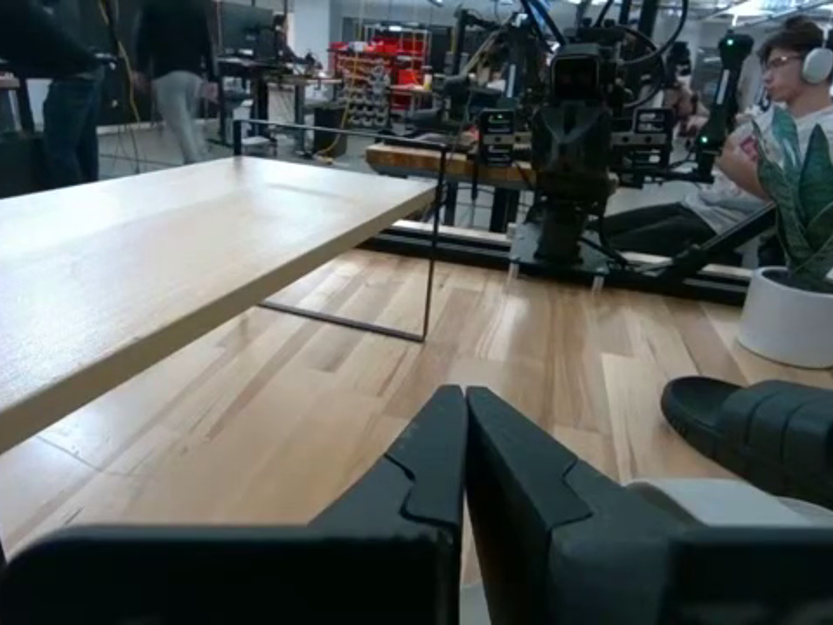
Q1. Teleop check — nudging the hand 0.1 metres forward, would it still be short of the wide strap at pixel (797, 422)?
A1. yes

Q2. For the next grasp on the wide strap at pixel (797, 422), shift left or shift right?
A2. The side of the gripper that the wide strap at pixel (797, 422) is on is the right.

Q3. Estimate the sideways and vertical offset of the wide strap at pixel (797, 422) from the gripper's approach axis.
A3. Aligning the claw with the wide strap at pixel (797, 422) in gripper coordinates takes 0.232 metres to the right and 0.131 metres down.

